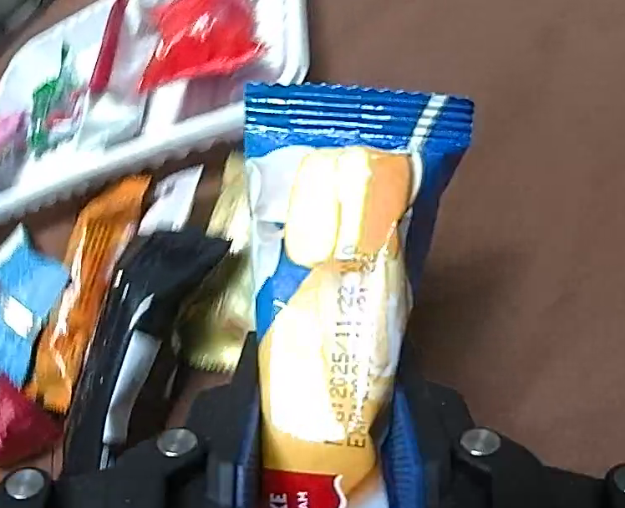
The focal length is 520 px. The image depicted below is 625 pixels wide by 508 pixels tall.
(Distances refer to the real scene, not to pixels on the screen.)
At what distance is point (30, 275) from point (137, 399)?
0.346 feet

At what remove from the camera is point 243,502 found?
0.072 meters

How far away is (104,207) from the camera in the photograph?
0.255 meters

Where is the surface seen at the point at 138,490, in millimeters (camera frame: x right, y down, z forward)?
(-26, 36, 68)

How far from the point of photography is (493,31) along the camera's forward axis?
0.759ft

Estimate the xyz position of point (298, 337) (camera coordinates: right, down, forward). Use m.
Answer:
(-0.003, 0.015, 0.093)

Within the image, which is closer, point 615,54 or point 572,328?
point 572,328

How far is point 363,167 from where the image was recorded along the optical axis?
0.098m

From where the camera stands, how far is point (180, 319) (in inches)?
7.91

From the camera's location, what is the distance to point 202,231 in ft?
0.678

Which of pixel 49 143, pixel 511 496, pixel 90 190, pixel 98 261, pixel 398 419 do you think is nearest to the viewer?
pixel 511 496

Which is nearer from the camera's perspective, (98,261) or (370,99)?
(370,99)

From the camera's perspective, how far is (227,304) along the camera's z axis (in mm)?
201

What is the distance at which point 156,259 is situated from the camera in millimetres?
200

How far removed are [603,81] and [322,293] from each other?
0.587ft

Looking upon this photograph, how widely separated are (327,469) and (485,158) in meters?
0.152

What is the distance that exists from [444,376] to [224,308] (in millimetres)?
89
